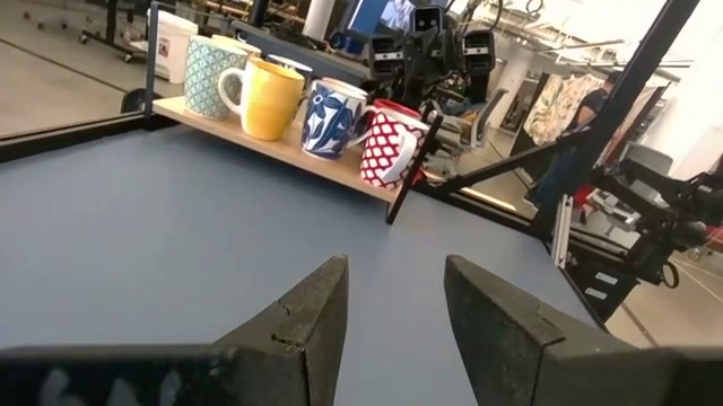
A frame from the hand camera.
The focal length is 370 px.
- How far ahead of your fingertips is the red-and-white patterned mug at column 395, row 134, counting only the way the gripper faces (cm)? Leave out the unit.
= 42
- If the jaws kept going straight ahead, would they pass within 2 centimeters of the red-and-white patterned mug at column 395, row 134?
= no
